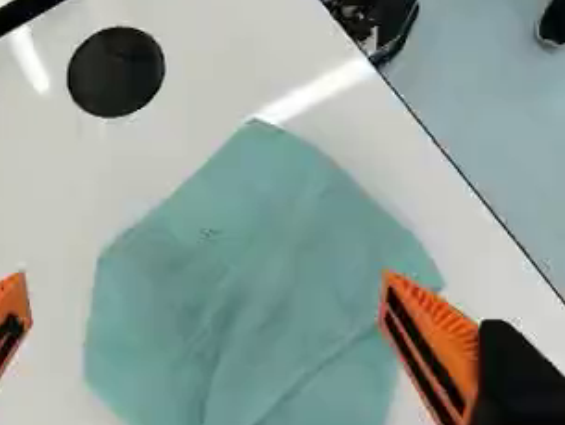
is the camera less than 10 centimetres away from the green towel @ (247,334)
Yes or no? no
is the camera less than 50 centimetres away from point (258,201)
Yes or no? yes
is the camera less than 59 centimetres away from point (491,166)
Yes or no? no
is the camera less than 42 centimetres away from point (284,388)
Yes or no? yes
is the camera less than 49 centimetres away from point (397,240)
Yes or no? yes
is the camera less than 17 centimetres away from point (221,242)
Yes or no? no
